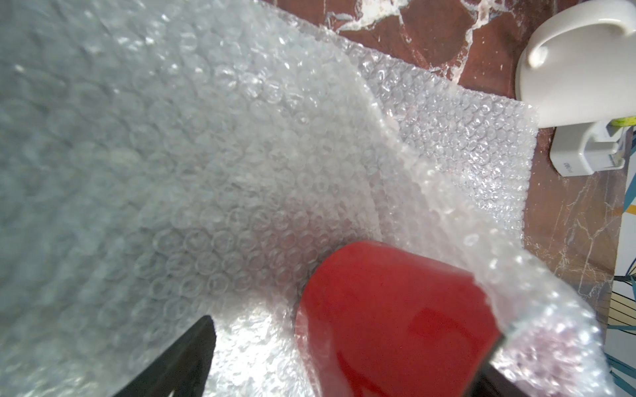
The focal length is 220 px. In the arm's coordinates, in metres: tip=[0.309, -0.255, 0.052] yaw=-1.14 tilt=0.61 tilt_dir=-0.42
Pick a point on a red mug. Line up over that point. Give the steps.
Red mug: at (395, 315)
Spot straight below the gripper: (289, 288)
Gap right in the picture: about 0.018 m
Gap up in the picture: about 0.012 m (measured in the arm's xy plane; from this camera angle, the point appears below the landing spot)
Picture right, in the arm's axes = (cos(yaw), sin(yaw)) = (cos(-1.14), sin(-1.14)) = (0.418, -0.909)
Picture up, in the arm's axes = (-sin(yaw), cos(yaw)) = (0.909, 0.418)
Move = gap right * picture right + gap up * picture up = 0.018 * (0.418, -0.909) + 0.012 * (0.909, 0.418) = (0.018, -0.011) m
Target = tip + move = (0.309, -0.255) + (0.018, -0.011) = (0.327, -0.266) m
Length of the move = sqrt(0.018^2 + (-0.011)^2) = 0.021 m
Lined up before moving (within 0.02 m)? 0.021 >= 0.02, so no
